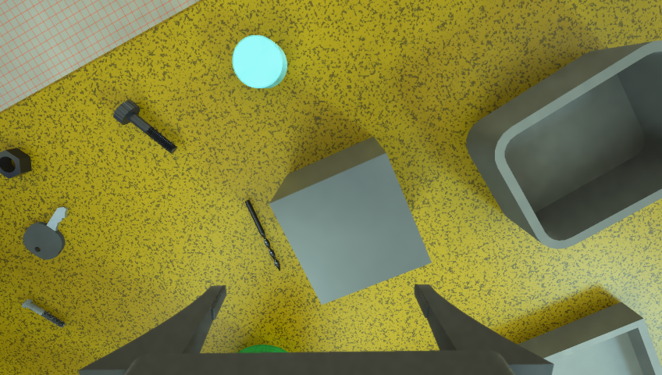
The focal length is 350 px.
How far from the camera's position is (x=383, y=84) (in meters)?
0.21

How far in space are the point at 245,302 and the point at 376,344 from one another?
0.10 meters

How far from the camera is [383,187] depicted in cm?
16.3

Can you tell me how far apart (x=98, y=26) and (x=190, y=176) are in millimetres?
974

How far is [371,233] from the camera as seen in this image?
0.17 meters

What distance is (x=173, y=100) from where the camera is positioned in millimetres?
213

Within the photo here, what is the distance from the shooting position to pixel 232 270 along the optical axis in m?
0.24

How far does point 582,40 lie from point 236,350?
304mm

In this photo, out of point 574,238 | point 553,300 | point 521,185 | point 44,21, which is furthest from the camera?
point 44,21

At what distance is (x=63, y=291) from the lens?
251 millimetres

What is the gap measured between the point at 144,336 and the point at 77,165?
180 millimetres

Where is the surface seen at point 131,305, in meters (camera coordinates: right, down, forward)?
(-0.145, 0.085, 0.253)

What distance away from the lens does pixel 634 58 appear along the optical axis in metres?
0.16

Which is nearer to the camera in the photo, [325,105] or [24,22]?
[325,105]

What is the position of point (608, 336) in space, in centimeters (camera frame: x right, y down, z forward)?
(18.3, 9.8, 23.0)

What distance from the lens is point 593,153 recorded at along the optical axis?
21.3 cm

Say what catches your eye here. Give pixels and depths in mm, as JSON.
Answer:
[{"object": "tray", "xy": [577, 145], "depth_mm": 212}, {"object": "key", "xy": [46, 236], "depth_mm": 236}, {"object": "cylinder", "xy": [259, 62], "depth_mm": 187}, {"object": "nut", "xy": [19, 161], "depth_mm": 217}, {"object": "cube", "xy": [349, 221], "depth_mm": 168}, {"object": "bolt", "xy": [131, 114], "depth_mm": 207}]

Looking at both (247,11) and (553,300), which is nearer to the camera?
(247,11)
